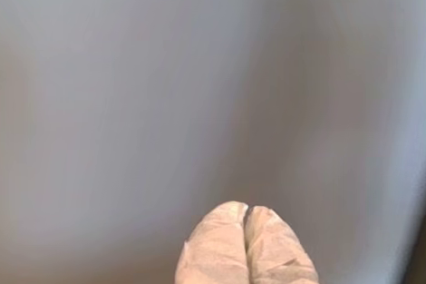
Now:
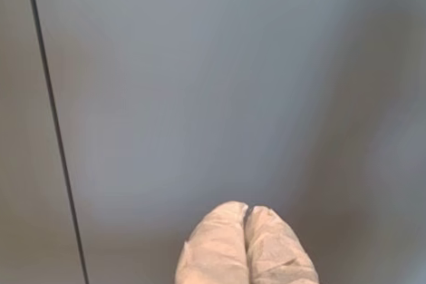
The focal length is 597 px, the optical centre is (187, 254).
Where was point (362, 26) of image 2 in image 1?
[231, 54]
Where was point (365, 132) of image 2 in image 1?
[253, 160]
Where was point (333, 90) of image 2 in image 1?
[212, 121]
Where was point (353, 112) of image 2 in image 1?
[238, 141]
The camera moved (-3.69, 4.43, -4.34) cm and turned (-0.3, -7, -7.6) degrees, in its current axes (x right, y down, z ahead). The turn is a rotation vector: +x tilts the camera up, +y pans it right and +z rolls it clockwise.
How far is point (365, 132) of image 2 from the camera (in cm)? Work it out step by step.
In image 1: (253, 160)
Lens distortion: small
With the camera's turn undone = (253, 160) rotated by (0.3, 7, 7.6) degrees = (341, 169)
Shift in y = 169 − 132 = 37 px
Pixels from centre = 169 − 254 = -85 px
Depth = (focal length × move down − pixels from centre × move ahead) ÷ shift = (597 × 4.43 − (-85) × (-4.34)) ÷ 37 = (2644.71 − 368.9) ÷ 37 = 2275.81 ÷ 37 = 61.5 cm
